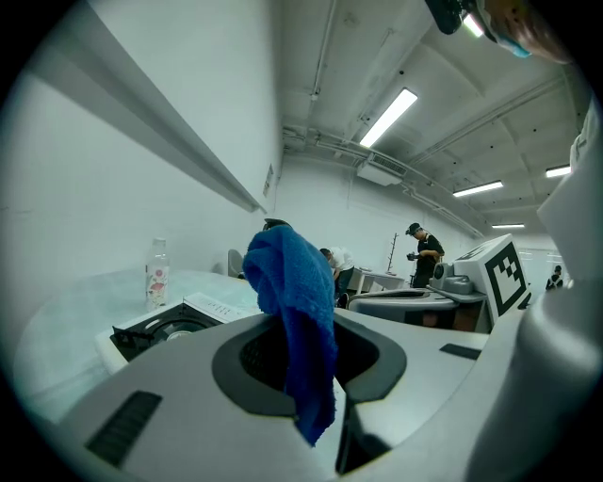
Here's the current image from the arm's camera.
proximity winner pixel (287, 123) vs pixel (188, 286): pixel (188, 286)
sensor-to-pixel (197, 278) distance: 63 cm
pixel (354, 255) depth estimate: 325 cm
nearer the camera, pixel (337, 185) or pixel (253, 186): pixel (253, 186)
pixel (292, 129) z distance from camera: 229 cm
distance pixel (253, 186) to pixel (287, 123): 155 cm
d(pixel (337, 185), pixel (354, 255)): 171 cm
